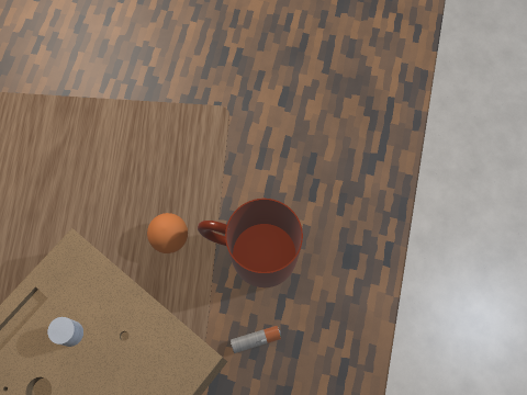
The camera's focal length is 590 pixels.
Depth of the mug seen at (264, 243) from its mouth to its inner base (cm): 8.0
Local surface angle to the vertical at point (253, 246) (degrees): 90
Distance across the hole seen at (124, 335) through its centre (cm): 0.9
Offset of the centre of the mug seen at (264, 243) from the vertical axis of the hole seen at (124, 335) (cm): 15.7
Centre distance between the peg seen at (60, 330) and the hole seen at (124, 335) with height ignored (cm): 4.9
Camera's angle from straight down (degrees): 18
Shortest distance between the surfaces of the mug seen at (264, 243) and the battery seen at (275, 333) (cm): 4.0
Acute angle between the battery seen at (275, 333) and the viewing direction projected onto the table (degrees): 74
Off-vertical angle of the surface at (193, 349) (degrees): 90
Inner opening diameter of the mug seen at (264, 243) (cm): 7.0
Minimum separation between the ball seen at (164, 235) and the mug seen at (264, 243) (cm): 1.8
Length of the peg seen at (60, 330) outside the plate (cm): 2.8
